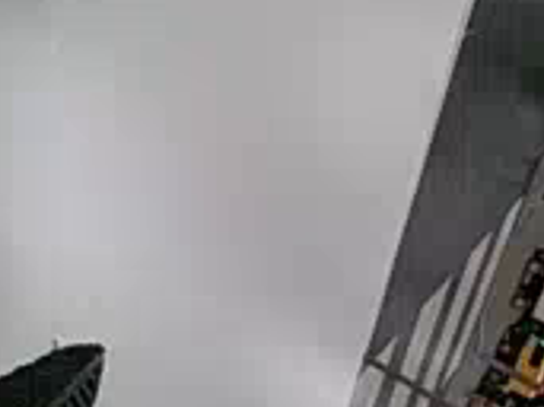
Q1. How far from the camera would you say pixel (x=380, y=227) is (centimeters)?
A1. 60.0cm

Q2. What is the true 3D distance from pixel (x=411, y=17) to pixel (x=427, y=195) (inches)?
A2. 127.3in

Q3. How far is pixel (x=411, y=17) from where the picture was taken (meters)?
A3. 0.467m

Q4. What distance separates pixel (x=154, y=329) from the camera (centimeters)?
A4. 37.7cm

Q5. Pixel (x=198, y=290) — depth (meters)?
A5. 0.397m

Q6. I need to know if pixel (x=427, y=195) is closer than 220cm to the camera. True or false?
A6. false

